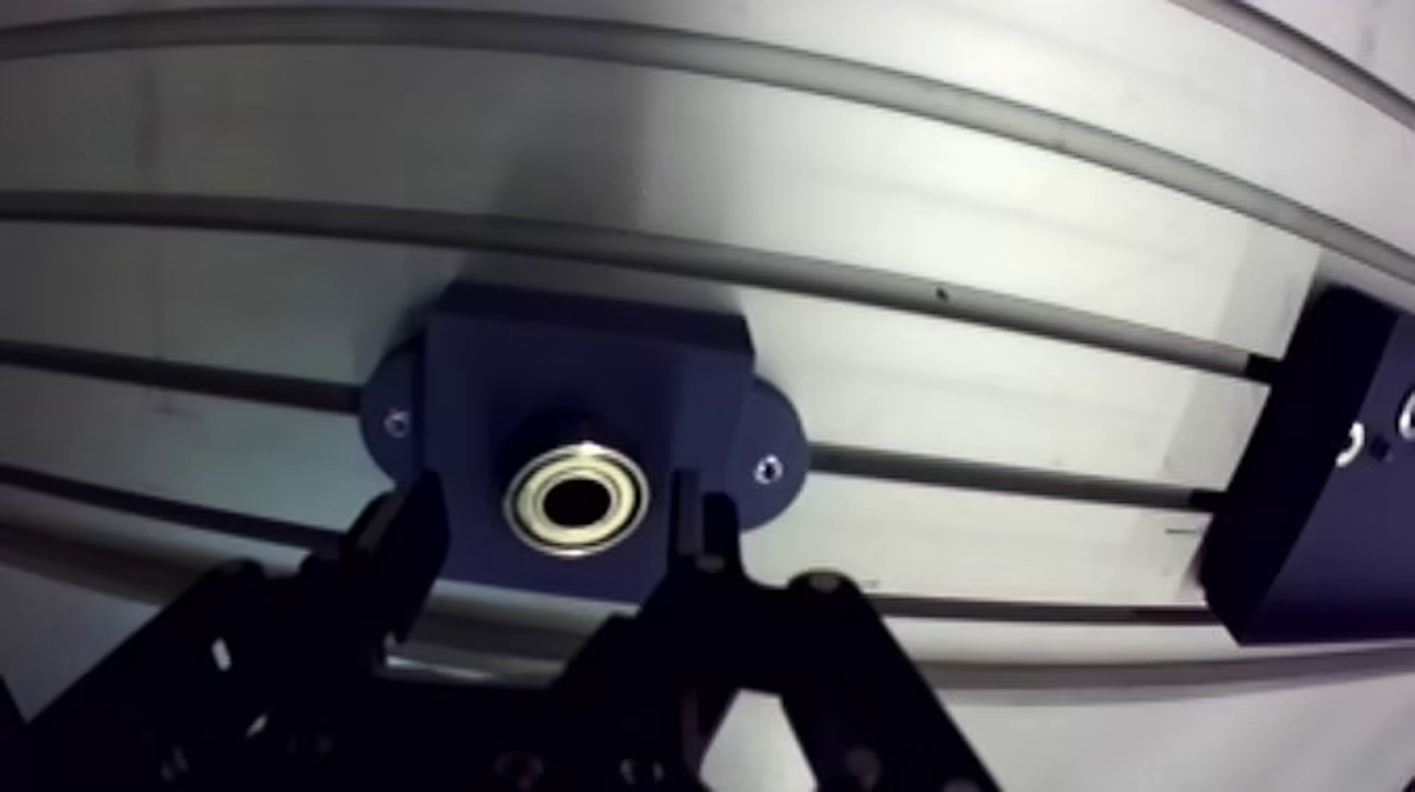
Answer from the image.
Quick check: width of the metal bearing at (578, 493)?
approx. 0.034 metres

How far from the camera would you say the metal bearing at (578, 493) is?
approx. 0.187 metres

